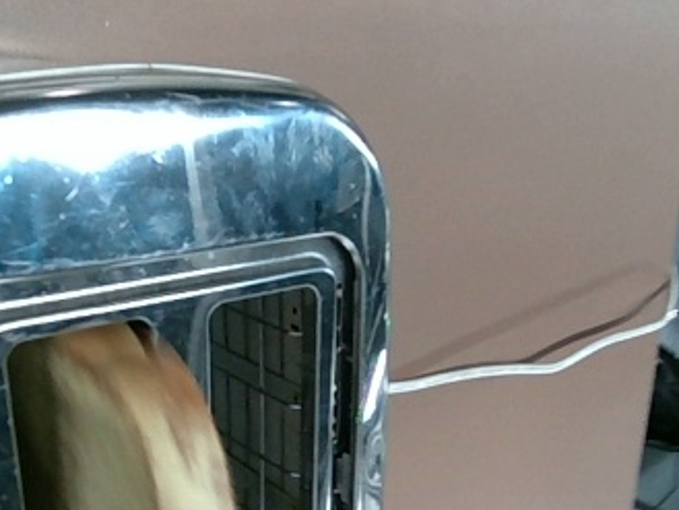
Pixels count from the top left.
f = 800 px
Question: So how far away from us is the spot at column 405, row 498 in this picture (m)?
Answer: ~0.558 metres

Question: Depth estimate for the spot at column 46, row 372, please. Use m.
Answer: ~0.191 metres

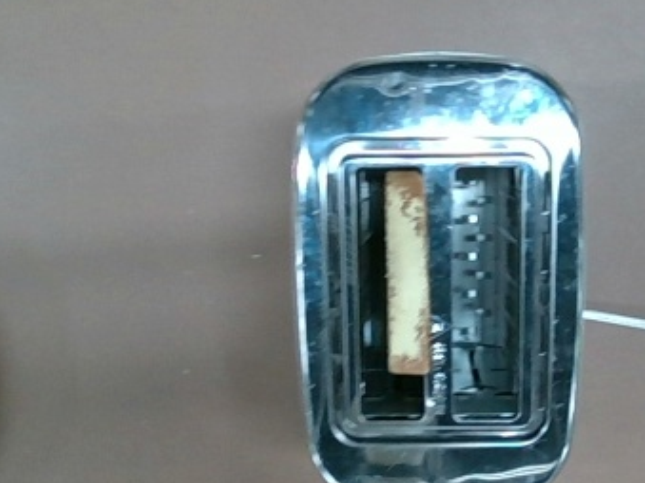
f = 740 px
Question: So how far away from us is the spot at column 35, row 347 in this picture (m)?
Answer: ~0.621 metres

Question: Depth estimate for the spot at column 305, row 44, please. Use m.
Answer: ~0.561 metres

